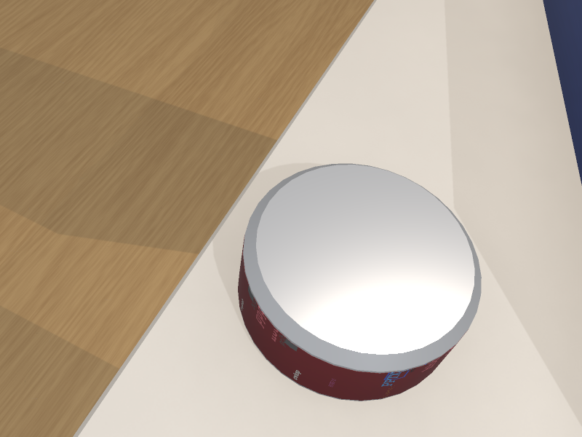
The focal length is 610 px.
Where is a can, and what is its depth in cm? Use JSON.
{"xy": [356, 281], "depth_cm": 20.3}
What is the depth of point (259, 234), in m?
0.209
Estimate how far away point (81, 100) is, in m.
1.392
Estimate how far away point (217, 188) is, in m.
1.299
